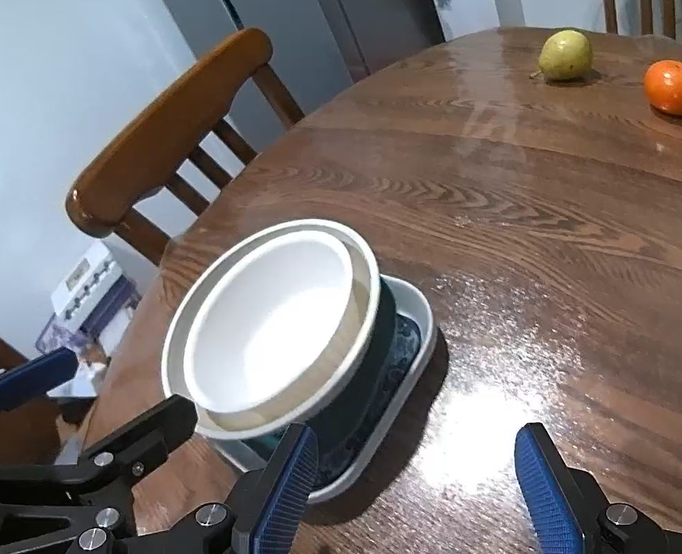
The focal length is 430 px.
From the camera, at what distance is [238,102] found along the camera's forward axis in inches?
65.96

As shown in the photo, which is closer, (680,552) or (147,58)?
(680,552)

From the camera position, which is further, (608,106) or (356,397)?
(608,106)

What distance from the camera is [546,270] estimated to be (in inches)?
9.95

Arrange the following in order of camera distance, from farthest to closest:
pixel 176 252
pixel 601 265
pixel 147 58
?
pixel 147 58, pixel 176 252, pixel 601 265

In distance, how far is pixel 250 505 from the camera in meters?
0.082

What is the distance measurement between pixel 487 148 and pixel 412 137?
0.088 meters

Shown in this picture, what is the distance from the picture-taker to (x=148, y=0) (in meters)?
1.373

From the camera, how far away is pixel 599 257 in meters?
0.241

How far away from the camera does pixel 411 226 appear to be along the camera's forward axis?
0.331m

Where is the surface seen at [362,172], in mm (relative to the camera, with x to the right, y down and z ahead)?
(19, -102, 410)

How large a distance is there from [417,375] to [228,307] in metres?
0.128

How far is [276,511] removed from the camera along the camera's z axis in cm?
8.3

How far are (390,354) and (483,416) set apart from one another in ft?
0.199

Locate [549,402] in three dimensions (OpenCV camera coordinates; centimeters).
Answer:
(10.9, 6.5, 19.9)

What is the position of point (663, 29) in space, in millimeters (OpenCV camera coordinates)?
(793, -694, 748)

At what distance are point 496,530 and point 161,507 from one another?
9.13 inches

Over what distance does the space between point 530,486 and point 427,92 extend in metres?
0.484

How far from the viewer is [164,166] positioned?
0.537 m

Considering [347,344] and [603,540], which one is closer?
[603,540]

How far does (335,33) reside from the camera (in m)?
1.095

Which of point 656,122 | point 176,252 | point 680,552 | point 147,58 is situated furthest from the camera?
point 147,58

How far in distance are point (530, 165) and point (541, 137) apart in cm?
4.5
